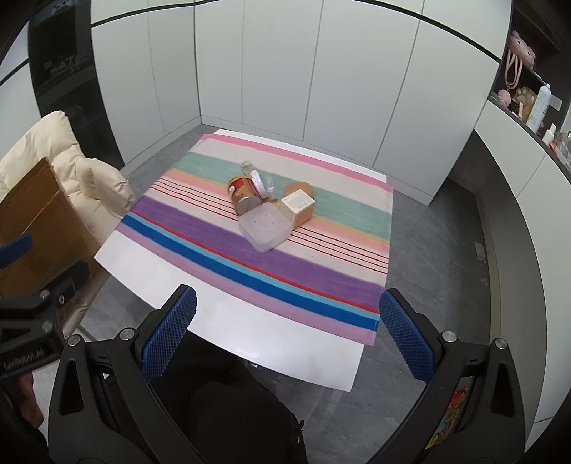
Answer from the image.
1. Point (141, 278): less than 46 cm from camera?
yes
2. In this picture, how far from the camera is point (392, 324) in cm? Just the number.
9.1
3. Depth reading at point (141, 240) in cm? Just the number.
37.8
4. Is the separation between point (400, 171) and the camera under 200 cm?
yes
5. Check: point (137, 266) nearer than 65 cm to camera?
yes
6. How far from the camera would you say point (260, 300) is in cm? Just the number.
33.5
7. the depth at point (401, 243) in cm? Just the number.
101.5
